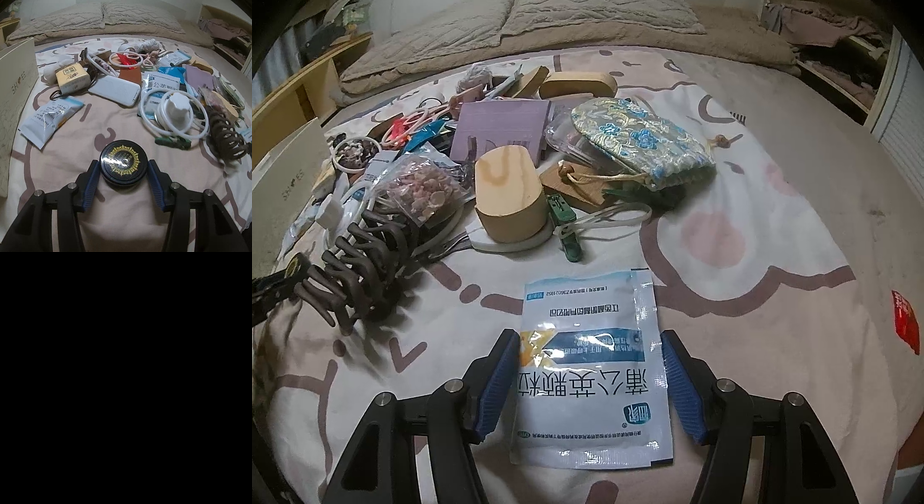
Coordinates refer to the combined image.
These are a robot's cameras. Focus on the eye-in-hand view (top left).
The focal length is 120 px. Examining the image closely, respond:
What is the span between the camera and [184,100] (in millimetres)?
122

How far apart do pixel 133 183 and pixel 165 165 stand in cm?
4.5

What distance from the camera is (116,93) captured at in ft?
0.55

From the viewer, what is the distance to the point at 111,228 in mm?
82

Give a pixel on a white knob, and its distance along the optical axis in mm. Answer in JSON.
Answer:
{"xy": [177, 108], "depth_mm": 118}

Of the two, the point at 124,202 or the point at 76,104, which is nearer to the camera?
the point at 124,202

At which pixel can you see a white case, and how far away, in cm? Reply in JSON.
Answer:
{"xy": [116, 90], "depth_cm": 16.8}

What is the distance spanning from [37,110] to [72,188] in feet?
0.43

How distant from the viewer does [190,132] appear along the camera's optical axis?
14.2 centimetres

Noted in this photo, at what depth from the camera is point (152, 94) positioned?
0.517 feet

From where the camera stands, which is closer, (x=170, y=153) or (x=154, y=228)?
(x=154, y=228)

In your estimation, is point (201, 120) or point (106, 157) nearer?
point (106, 157)

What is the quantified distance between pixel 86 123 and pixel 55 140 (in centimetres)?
4.4

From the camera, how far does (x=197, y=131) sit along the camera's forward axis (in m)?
0.14

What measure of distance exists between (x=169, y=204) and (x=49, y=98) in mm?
205

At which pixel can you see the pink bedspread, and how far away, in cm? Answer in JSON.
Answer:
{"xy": [123, 222], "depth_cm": 8.7}

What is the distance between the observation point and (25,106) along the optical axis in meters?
0.14

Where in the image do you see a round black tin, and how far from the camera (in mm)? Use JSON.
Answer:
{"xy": [123, 161], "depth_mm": 102}

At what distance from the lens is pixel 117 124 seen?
149 millimetres

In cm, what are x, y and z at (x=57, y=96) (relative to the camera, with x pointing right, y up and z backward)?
(-10.3, 4.6, -15.6)

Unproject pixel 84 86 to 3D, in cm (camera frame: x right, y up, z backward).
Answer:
(-6.3, 6.2, -16.9)
